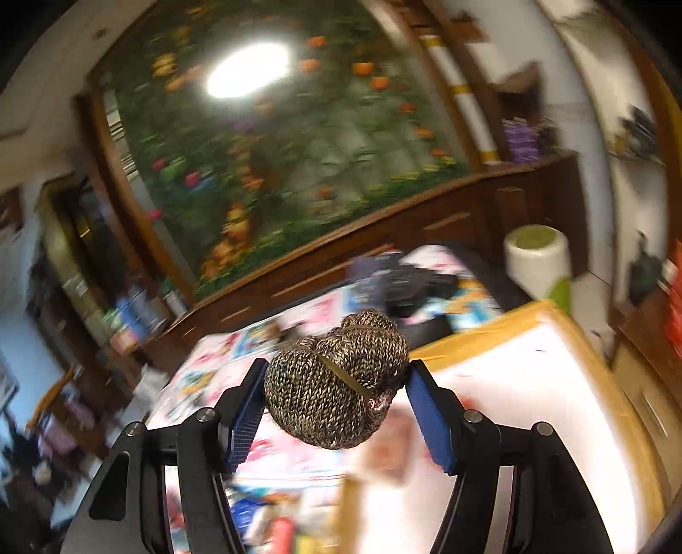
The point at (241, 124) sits 41.6 inches from the camera.
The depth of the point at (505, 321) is 8.9 inches.
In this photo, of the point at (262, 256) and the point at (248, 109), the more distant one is the point at (262, 256).
